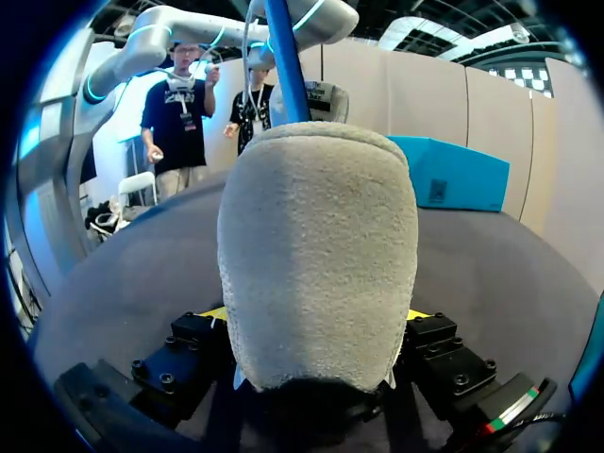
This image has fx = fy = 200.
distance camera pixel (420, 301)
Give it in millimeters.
148 millimeters

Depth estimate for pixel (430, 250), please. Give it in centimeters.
22 centimeters

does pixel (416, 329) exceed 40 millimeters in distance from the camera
yes

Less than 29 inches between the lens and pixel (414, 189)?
yes

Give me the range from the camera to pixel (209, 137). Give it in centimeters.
164 centimeters

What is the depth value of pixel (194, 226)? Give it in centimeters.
28 centimeters

